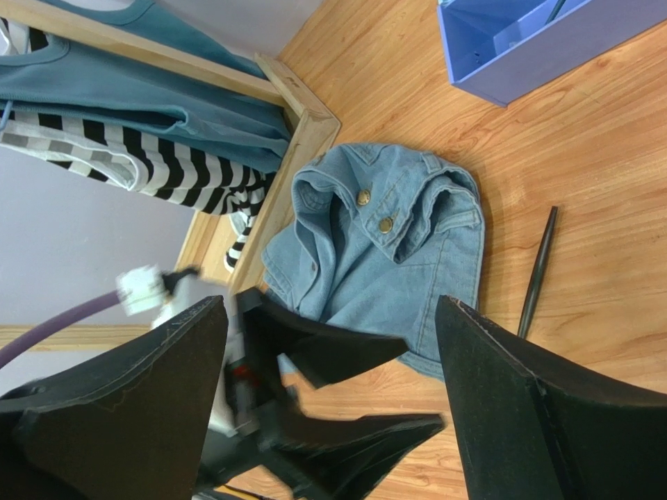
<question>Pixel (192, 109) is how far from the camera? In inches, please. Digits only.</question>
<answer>20.6</answer>
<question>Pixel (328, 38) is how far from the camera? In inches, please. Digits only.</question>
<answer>25.5</answer>
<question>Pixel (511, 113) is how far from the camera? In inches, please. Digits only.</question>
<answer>15.6</answer>
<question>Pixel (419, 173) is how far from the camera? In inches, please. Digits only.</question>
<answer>16.7</answer>
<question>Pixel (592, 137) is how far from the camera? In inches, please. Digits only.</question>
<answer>13.3</answer>
